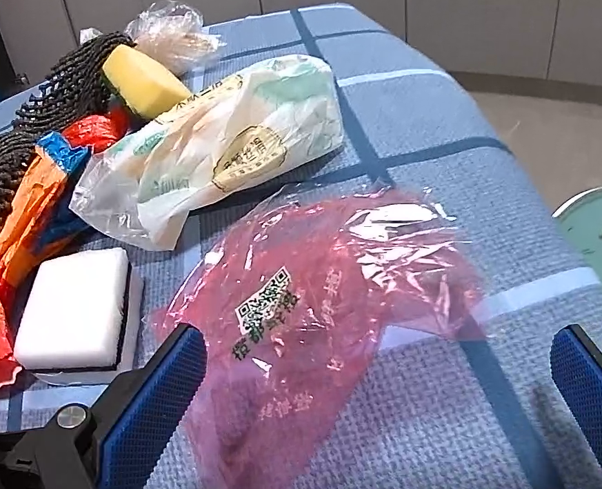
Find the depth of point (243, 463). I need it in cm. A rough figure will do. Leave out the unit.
14
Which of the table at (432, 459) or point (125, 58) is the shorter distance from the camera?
table at (432, 459)
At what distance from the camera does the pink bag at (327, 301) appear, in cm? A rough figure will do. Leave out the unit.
15
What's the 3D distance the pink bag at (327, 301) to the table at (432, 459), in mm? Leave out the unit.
68
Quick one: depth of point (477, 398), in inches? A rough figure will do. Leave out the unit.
5
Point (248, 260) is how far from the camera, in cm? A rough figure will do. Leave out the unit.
17
